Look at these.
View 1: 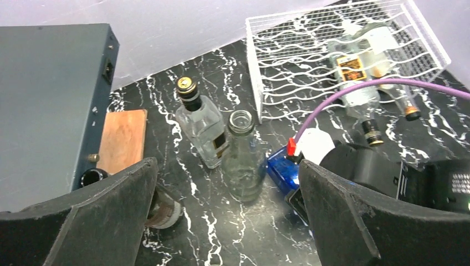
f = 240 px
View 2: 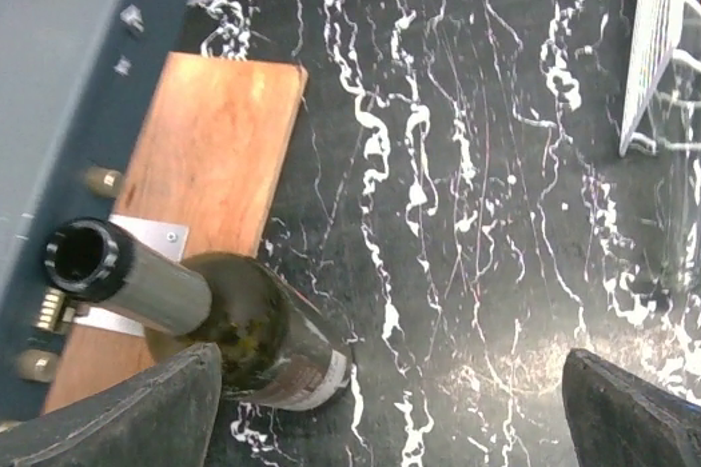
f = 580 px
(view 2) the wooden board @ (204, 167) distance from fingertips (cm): 41.9
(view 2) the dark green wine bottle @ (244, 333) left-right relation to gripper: left
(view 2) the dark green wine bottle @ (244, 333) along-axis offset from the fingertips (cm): 7.7
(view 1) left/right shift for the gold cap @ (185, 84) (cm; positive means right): -5.7
